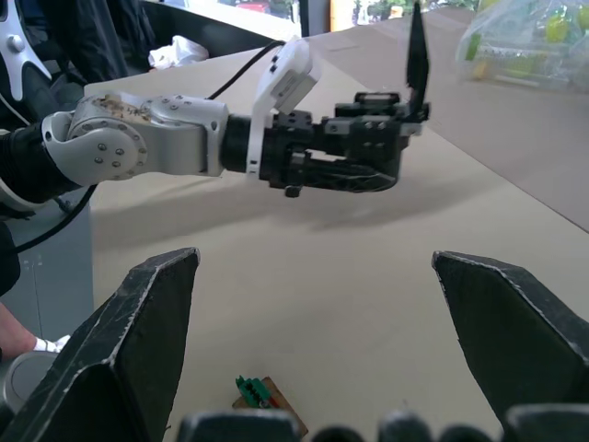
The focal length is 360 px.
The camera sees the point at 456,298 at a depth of 3.6 inches.
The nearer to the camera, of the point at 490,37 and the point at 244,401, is the point at 244,401.
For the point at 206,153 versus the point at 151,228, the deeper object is the point at 151,228.
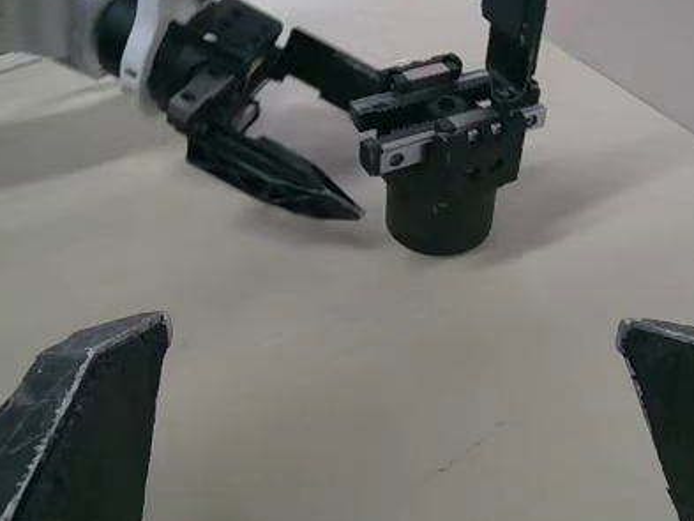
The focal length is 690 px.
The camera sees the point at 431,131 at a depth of 9.8 inches.
